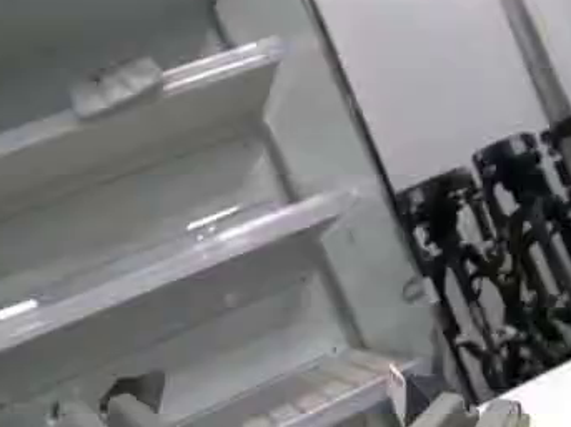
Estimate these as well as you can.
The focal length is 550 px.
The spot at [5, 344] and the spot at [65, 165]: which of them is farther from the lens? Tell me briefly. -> The farther one is the spot at [65, 165].
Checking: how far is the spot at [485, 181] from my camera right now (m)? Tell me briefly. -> About 1.34 meters from the camera.
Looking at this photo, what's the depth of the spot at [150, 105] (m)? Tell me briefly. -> 1.09 meters from the camera.
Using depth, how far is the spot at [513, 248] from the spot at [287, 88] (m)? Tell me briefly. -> About 0.64 meters, straight-line.
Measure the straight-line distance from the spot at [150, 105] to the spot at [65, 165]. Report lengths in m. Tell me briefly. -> My estimate is 0.28 meters.
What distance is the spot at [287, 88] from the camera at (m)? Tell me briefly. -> 1.25 meters or so.
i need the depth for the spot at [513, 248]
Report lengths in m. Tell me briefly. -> It's 1.31 meters away.
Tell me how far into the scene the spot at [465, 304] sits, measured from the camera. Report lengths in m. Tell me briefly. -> Estimated at 1.24 meters.
